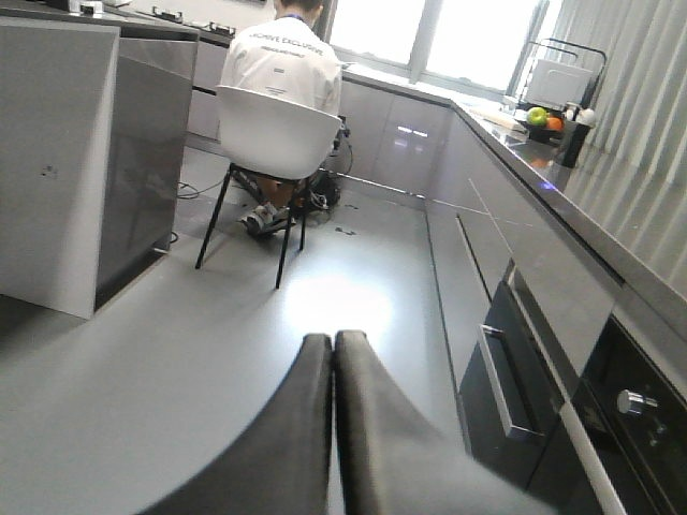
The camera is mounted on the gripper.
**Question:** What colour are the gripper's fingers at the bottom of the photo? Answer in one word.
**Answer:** Black

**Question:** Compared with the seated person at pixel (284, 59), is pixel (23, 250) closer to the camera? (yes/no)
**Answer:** yes

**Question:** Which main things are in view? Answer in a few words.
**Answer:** Person, chair, counters, oven, fruit, window, curtain, gripper fingers

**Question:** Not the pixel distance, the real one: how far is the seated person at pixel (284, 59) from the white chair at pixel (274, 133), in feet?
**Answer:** 0.9 feet

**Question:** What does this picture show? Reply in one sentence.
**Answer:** A gripper's view of a kitchen-like room with a shiny floor, where someone sits facing away near long counters and a bright window.

